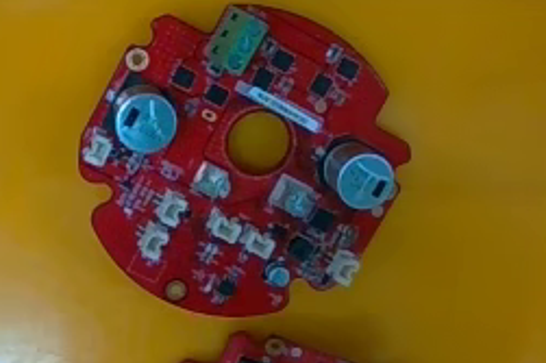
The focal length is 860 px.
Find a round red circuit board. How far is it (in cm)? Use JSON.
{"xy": [177, 209], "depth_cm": 24.4}
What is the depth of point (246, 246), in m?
0.248
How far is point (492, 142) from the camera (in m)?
0.257
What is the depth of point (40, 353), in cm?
27.7
